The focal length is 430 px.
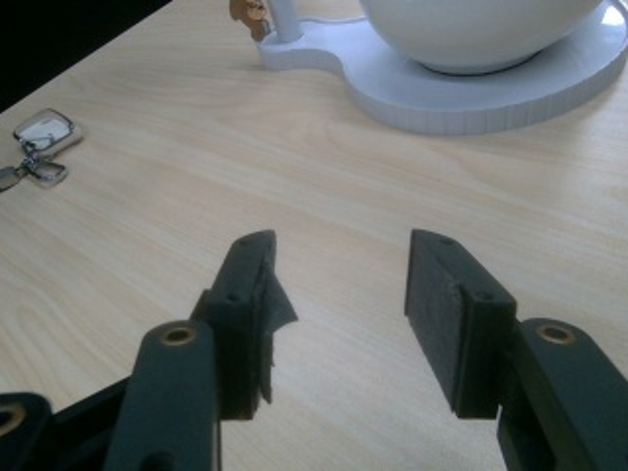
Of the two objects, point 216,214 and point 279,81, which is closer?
point 216,214

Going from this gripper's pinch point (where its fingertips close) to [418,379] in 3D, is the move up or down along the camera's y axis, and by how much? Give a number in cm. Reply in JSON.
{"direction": "down", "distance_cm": 4.6}

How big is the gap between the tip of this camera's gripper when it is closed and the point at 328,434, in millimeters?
74

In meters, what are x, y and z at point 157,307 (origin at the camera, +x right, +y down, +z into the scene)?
(-0.077, 0.035, 0.208)

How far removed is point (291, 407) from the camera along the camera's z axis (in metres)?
0.16

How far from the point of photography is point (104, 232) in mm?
258

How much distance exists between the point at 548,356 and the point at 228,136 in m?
0.26

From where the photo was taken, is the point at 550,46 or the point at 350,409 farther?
the point at 550,46

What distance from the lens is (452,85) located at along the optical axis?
0.24 metres

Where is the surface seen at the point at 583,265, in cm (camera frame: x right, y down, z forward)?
(10.6, 1.2, 16.9)

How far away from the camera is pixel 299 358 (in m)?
0.17

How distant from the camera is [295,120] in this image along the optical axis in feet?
0.94

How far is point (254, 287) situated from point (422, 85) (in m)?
0.21

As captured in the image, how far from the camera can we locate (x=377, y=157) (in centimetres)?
24.1

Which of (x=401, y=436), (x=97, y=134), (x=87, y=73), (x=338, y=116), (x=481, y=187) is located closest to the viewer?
(x=401, y=436)

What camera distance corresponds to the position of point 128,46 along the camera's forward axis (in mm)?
467

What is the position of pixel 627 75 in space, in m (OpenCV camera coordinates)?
(0.171, -0.087, 0.235)

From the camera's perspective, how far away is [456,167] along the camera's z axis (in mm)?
221

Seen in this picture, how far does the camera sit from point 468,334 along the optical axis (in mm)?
74

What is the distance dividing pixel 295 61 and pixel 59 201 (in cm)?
20.1

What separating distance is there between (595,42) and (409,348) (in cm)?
20.7

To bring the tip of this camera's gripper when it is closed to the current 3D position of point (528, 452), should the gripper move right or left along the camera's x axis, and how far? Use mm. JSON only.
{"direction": "right", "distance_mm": 26}

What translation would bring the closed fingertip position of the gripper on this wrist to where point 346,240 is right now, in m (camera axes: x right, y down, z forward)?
(0.010, -0.004, 0.095)

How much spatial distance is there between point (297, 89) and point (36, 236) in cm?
20.5

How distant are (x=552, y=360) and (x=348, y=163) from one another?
19.0cm

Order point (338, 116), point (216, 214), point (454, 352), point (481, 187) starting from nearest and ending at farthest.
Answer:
point (454, 352) < point (481, 187) < point (216, 214) < point (338, 116)

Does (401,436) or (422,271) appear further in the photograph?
(401,436)
